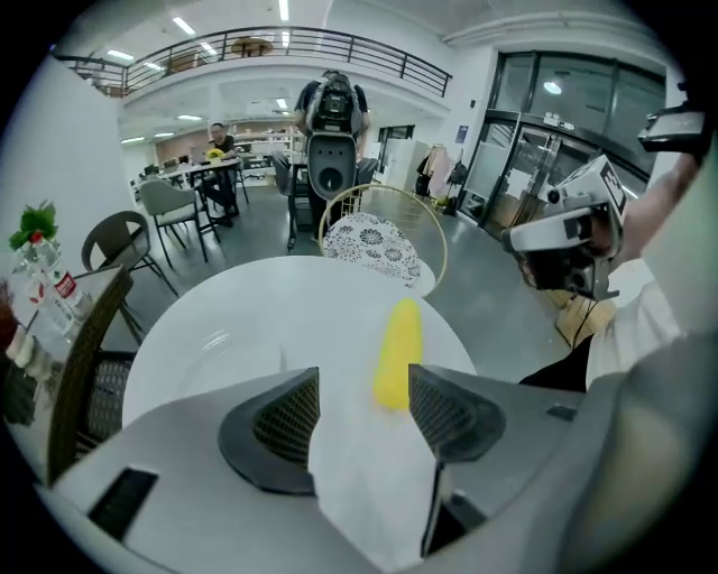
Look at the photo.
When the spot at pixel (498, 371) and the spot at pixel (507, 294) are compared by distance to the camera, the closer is the spot at pixel (498, 371).
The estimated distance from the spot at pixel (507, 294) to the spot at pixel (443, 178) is 324 cm.
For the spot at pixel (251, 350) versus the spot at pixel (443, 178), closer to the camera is the spot at pixel (251, 350).
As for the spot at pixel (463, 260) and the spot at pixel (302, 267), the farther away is the spot at pixel (463, 260).
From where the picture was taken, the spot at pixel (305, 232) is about 184 cm away.
